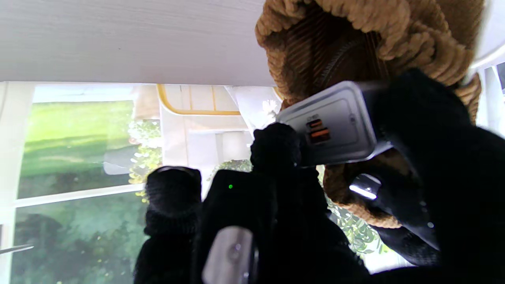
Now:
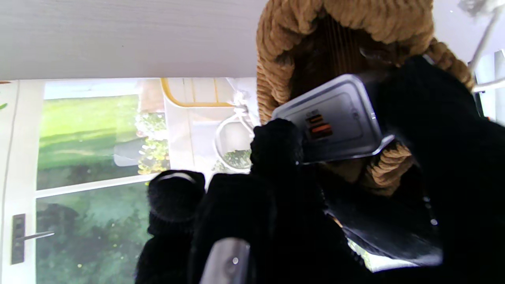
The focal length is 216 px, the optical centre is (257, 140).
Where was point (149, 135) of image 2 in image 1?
[142, 142]
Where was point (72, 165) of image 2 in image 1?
[59, 172]
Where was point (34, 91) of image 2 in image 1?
[23, 93]
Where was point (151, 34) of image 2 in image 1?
[150, 37]
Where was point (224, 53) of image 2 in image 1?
[224, 60]
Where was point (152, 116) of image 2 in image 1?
[146, 123]
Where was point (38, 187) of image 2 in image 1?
[19, 196]
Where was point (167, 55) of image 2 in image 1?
[165, 61]
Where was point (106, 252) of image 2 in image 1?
[89, 268]
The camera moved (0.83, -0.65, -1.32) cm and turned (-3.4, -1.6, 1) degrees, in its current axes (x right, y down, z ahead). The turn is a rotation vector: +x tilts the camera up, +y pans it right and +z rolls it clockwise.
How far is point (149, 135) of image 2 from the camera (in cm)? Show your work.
Same point in image 1: (142, 142)
Lens distortion: small
Without the rotation = (142, 142) rotated by (3.4, 1.6, -1) degrees = (149, 131)
Disparity in y = 131 - 135 = -4 px, too small to triangulate
Depth by eye ≈ 44.1 cm
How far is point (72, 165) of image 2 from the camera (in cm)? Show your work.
Same point in image 1: (59, 172)
Lens distortion: small
Without the rotation = (59, 172) rotated by (3.4, 1.6, -1) degrees = (72, 162)
Disparity in y = 162 - 165 = -3 px, too small to triangulate
Depth by eye ≈ 38.4 cm
